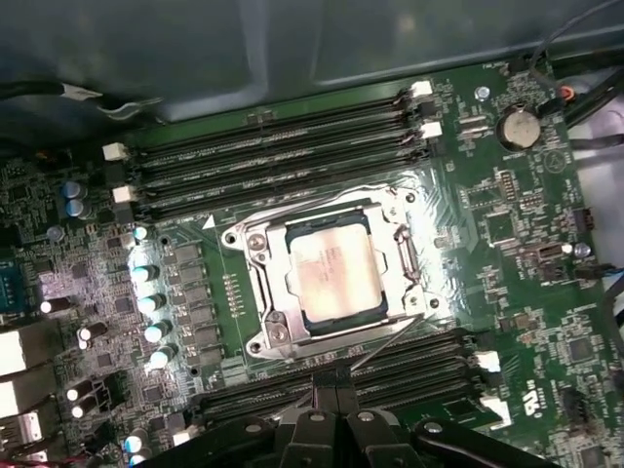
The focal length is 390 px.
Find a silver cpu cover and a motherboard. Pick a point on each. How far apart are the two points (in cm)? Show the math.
Silver cpu cover: at (345, 268), depth ≈ 19.0 cm
Motherboard: at (193, 265), depth ≈ 18.7 cm
Gap across the image ≈ 7.4 cm
Depth gap = 19.0 - 18.7 = 0.3 cm
Straight-line distance = √(gap across the image² + depth gap²) = √(7.4² + 0.3²) = 7.4 cm
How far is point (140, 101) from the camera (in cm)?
17.3
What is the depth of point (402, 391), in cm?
19.4
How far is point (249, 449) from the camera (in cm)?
9.8
